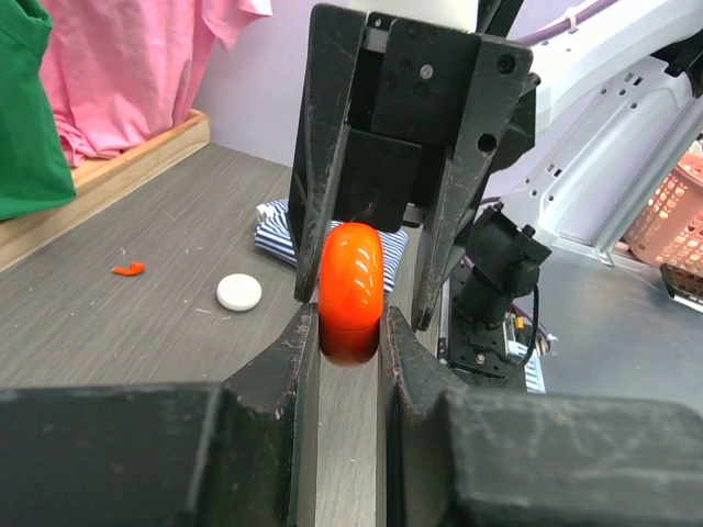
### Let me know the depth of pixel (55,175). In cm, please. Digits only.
43.0

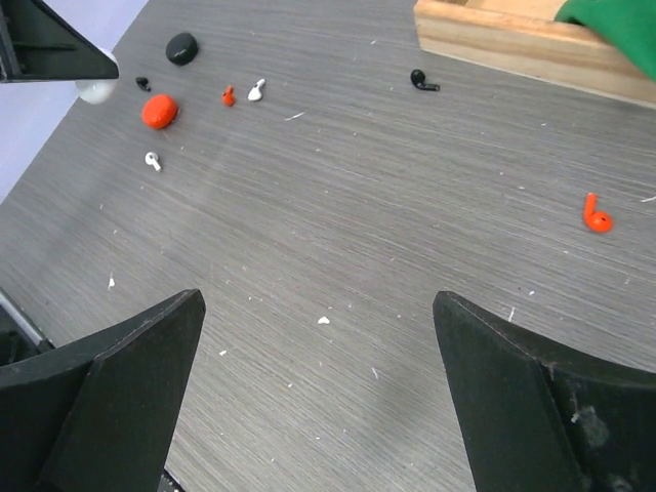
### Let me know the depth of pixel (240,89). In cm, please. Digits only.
51.1

